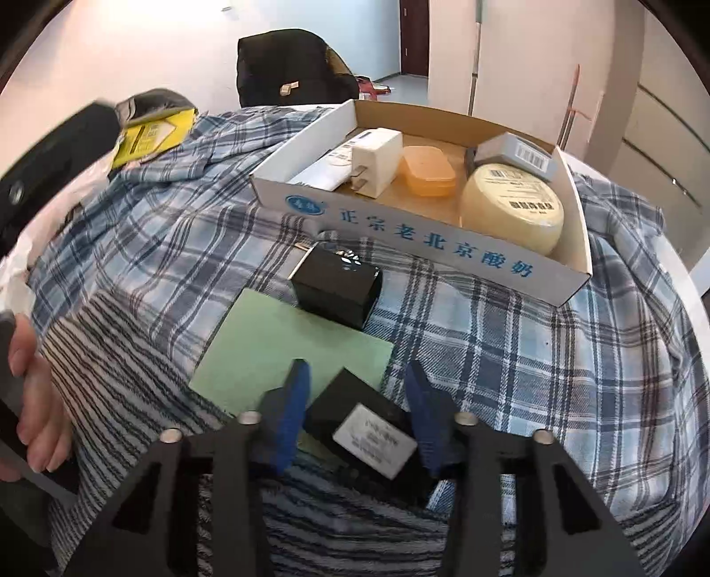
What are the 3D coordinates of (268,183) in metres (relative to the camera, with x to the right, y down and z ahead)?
(-0.061, -0.080, 0.176)

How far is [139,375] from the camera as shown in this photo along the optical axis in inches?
4.78

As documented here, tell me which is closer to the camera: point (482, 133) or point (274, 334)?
point (274, 334)

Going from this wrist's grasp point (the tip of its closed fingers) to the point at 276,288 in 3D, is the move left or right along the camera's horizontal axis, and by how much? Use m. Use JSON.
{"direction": "left", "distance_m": 0.051}

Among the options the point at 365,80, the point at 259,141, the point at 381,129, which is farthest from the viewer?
the point at 365,80

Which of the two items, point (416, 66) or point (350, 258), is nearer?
point (350, 258)

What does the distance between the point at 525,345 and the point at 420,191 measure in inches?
5.49

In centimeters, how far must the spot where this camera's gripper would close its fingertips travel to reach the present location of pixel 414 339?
3.9

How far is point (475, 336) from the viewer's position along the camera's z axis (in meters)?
0.141

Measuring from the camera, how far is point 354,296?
129 mm

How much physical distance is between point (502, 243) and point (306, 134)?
194 mm

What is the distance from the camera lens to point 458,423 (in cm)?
7.5

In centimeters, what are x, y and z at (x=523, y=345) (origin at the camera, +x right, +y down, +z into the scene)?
(10.0, 2.9, 13.7)

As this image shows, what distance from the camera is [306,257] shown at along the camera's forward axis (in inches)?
5.66

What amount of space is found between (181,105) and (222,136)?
0.318 metres

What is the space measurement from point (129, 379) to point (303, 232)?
15.6cm

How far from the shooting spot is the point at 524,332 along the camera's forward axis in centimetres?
14.1

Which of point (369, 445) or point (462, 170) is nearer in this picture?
point (369, 445)

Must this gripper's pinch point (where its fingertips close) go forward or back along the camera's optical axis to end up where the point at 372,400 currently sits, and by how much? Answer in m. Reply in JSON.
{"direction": "back", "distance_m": 0.022}

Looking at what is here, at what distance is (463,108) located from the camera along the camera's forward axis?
113.7cm

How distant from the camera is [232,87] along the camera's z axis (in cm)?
134.7

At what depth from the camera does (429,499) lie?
9.9 cm

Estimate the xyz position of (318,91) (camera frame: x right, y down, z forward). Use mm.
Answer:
(-174, -1013, 1059)

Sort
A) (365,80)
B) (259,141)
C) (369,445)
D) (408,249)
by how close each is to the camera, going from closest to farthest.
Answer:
(369,445) → (408,249) → (259,141) → (365,80)

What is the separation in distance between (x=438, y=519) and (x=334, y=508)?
47 mm

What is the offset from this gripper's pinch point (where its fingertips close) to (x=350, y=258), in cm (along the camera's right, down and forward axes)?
(-0.3, -5.6, 1.4)

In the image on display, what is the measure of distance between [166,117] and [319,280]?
0.628m
